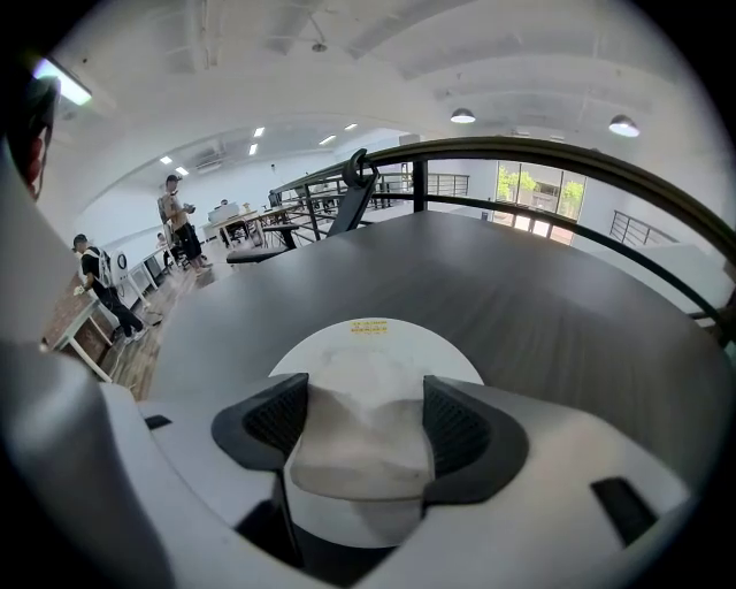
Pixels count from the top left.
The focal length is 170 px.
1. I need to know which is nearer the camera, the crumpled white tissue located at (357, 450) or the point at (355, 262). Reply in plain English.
The crumpled white tissue located at (357, 450) is closer.
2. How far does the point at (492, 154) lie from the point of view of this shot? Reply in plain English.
Looks like 17 inches.
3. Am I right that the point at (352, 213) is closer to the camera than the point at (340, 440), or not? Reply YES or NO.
NO
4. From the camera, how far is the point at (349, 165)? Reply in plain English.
Estimated at 27 inches.
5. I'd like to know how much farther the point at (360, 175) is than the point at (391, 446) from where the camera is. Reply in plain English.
About 25 inches.
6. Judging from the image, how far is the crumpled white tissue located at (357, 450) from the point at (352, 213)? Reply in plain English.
Close to 33 inches.
